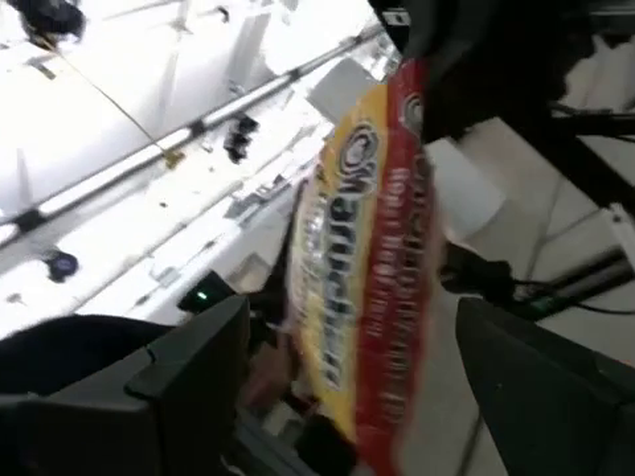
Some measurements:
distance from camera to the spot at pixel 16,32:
2.24 m.
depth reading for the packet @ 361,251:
0.14 m.
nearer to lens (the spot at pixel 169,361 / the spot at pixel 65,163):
The spot at pixel 169,361.
